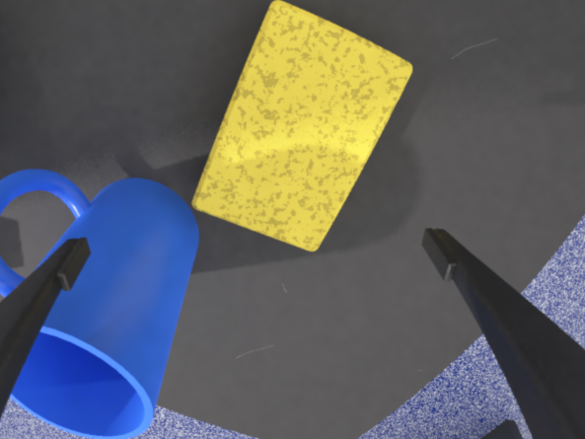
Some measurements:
### Would you say the mug near (101,303) is behind point (336,297), depth-wise, from the camera's view?
No

### Would you say point (220,225) is behind the sponge near (299,126), depth-wise, from the camera's view?
Yes

### Would you say point (349,139) is behind point (404,404), depth-wise, from the camera's view?
No

### Would you say point (435,416) is behind point (127,5), depth-wise, from the camera's view?
Yes

### At what distance from the camera does point (19,189) appear?
The distance between the lens and point (19,189) is 13.0 cm.

### How far are the sponge near (299,126) and point (349,139) from each other?
Measured point to point, the sponge near (299,126) and point (349,139) are 2.3 cm apart.

### Between the mug near (101,303) and point (404,404), how far is it?
The actual distance between point (404,404) and the mug near (101,303) is close to 169.2 cm.

